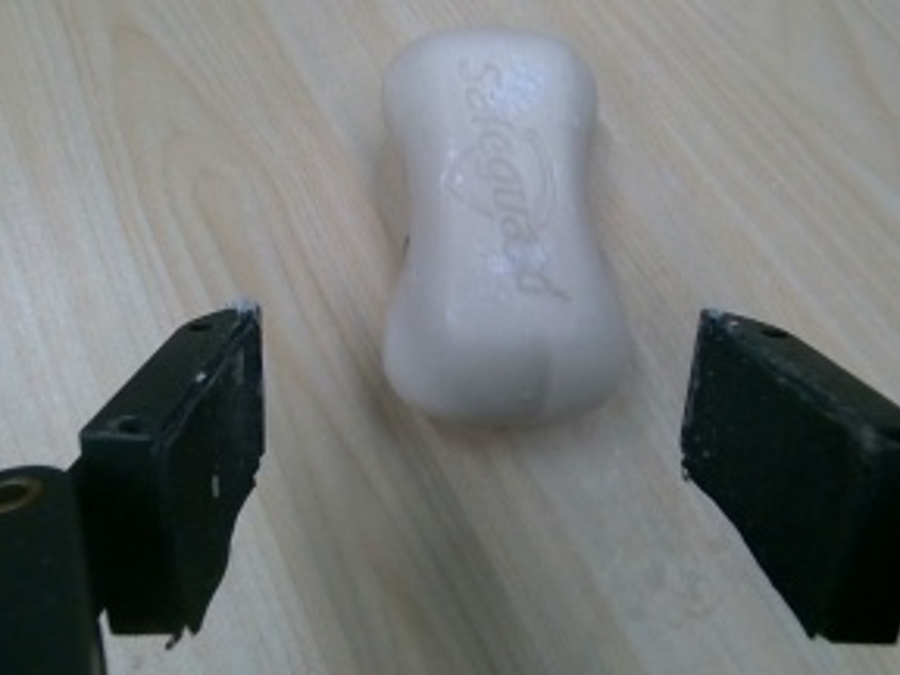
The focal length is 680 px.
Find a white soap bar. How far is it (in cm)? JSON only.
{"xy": [507, 339], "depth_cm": 13.1}
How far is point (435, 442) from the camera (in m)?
0.154
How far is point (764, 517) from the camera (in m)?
0.080
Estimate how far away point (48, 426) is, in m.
0.151
